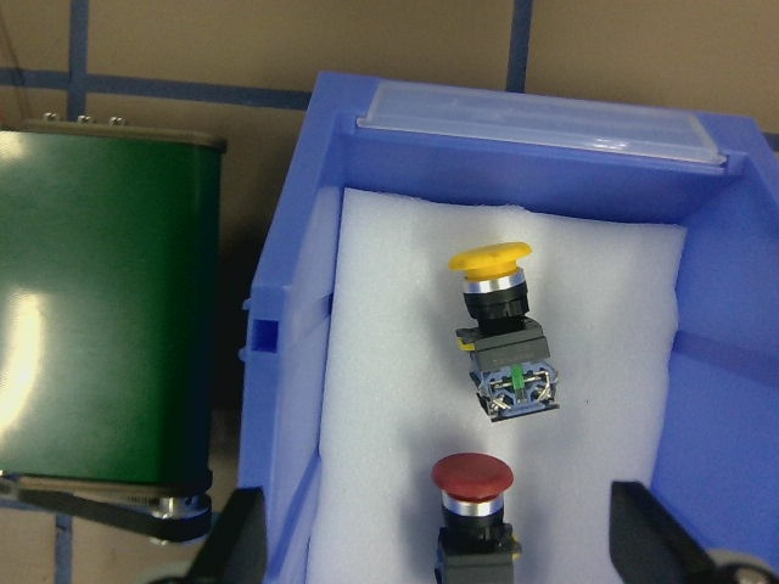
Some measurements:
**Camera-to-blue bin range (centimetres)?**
24.3 cm.

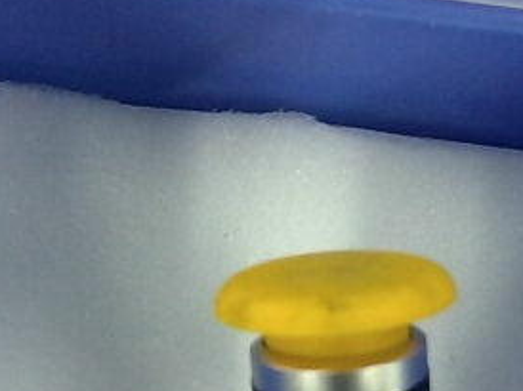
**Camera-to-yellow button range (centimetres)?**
14.2 cm.

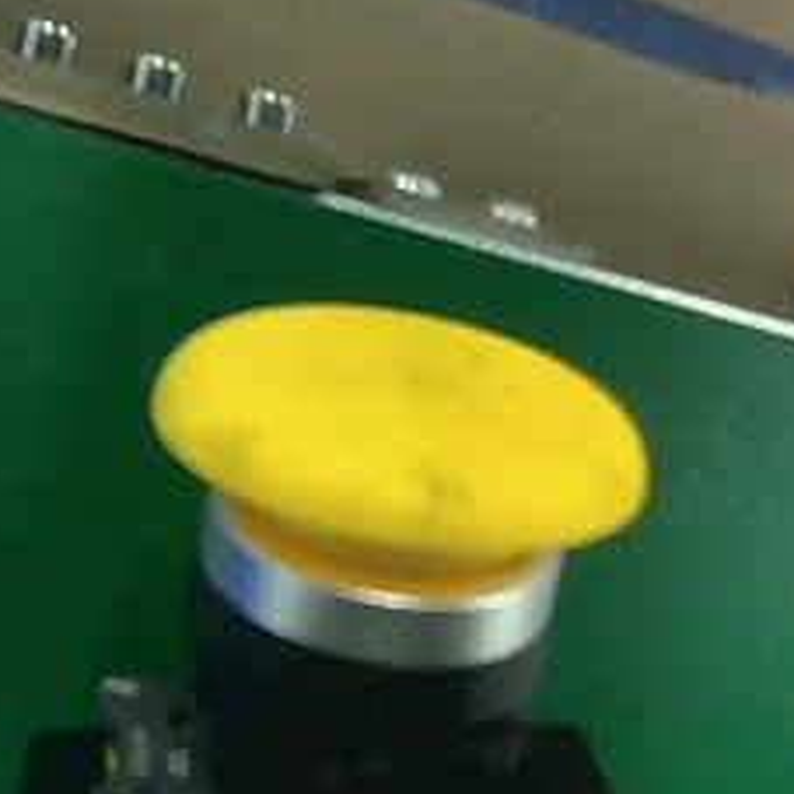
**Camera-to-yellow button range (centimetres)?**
14.0 cm.

